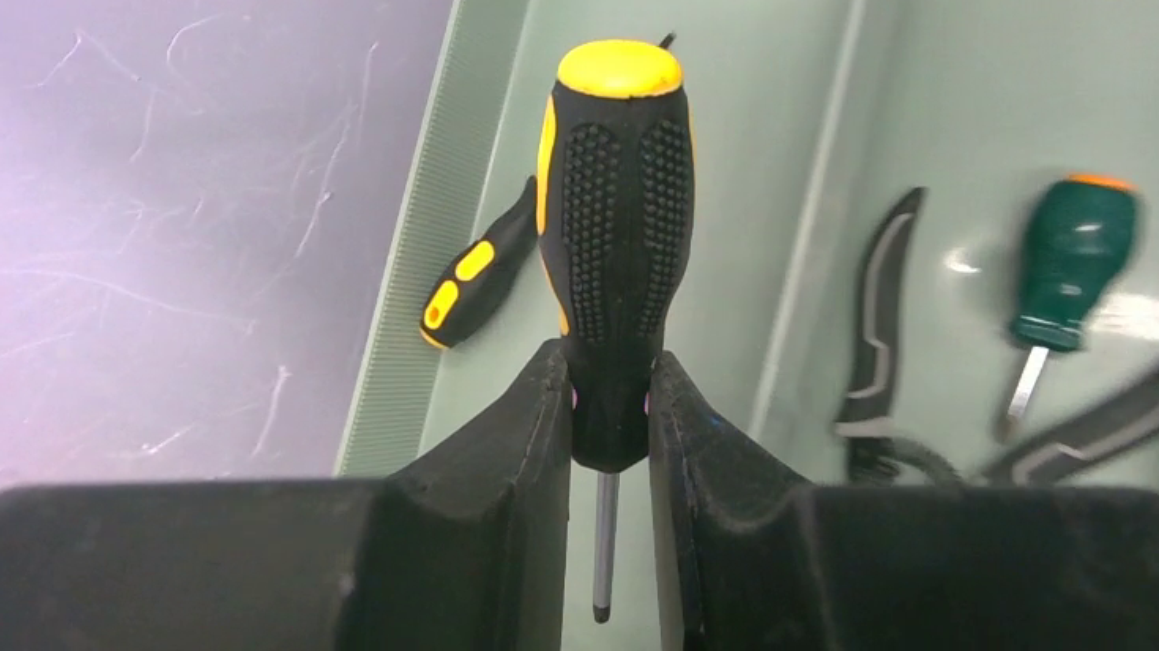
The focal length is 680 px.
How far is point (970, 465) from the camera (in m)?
0.252
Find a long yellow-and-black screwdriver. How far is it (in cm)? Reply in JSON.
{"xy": [617, 150], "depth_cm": 9.4}
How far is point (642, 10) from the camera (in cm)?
27.8
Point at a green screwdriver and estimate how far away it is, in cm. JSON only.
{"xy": [1082, 224], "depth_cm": 22.1}
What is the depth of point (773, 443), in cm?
20.3
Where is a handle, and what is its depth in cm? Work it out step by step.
Position in the image: (478, 279)
Edges: (467, 249), (513, 283)
Apparent span = √((513 − 467)² + (283 − 249)²) = 57 px
True span ≈ 2.3 cm
Distance from the camera = focal length × true span ÷ apparent span = 680 × 2.3 ÷ 57 = 27.4 cm
